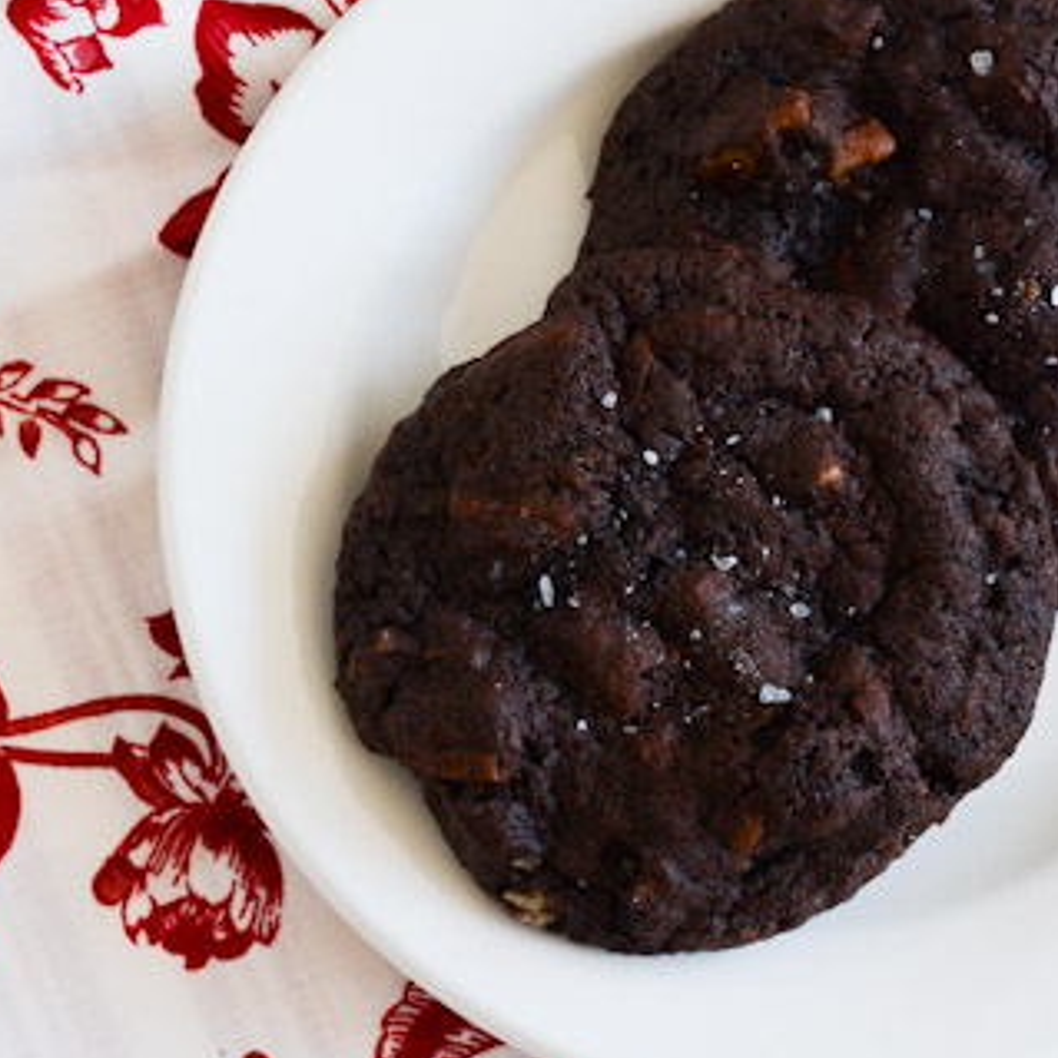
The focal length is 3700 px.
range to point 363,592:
49.0 centimetres
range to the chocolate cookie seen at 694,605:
47.8 centimetres
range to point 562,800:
48.0 centimetres
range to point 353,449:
50.7 centimetres
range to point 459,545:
48.2 centimetres
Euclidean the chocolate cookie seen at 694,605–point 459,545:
3.2 centimetres
